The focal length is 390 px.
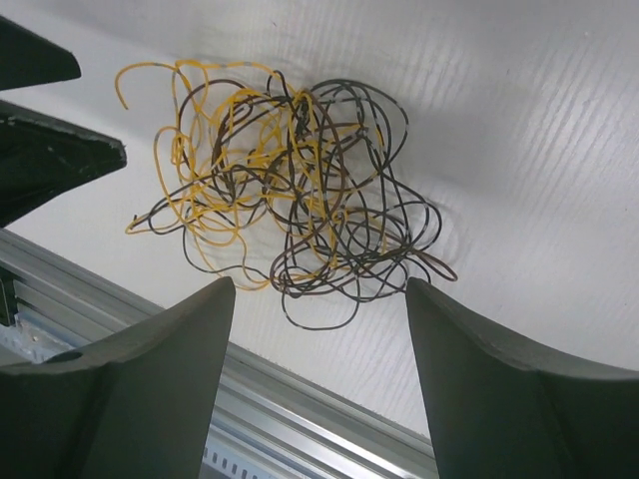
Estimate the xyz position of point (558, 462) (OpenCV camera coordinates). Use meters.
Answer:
(0.036, 0.034, 0.059)

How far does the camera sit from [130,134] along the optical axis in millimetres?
263

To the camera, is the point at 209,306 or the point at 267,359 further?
the point at 267,359

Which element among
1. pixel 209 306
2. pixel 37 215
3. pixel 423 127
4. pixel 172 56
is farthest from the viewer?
pixel 37 215

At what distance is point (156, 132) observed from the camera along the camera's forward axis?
0.838 feet

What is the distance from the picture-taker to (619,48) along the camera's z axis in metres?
0.163

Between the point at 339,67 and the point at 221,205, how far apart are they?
0.384 ft

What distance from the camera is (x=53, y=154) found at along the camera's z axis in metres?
0.144

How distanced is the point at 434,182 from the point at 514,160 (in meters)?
0.040

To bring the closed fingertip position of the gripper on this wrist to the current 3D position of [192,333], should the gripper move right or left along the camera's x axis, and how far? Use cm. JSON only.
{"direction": "left", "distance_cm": 3.3}

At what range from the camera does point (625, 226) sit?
187 millimetres

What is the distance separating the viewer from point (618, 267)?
19.6 centimetres

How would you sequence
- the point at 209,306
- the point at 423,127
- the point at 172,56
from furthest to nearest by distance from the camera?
the point at 172,56, the point at 423,127, the point at 209,306

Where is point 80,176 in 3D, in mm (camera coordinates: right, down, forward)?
(-98, -26, 155)

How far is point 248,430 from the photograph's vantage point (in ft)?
1.121

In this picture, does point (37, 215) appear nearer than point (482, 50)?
No

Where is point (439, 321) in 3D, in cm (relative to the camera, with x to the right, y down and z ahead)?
(3.2, 2.3, 10.8)

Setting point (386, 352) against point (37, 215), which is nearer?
point (386, 352)

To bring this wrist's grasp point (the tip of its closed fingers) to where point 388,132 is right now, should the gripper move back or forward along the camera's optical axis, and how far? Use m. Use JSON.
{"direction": "forward", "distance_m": 0.058}

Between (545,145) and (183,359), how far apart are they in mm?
183

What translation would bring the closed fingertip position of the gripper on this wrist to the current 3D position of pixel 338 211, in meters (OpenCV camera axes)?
(0.011, -0.035, 0.082)

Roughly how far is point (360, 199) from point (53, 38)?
0.750ft

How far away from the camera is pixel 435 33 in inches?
7.17

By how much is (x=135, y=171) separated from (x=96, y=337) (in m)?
0.189

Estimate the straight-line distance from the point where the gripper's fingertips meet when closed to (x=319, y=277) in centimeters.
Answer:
10.2

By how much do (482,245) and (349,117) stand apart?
0.101 meters

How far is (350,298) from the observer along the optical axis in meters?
0.257
